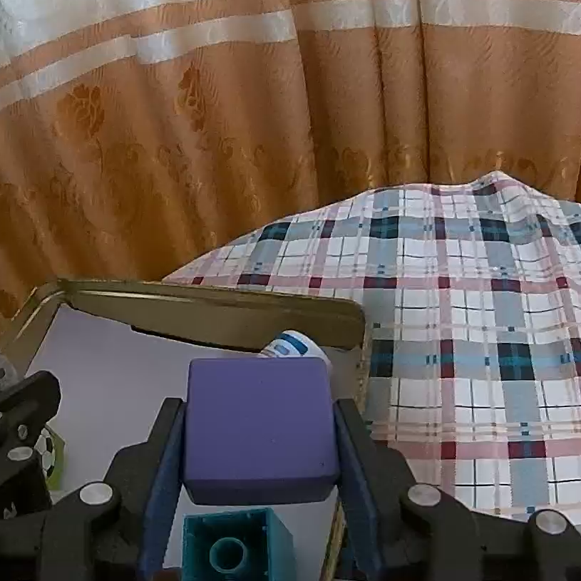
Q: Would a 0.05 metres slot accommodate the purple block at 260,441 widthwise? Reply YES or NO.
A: YES
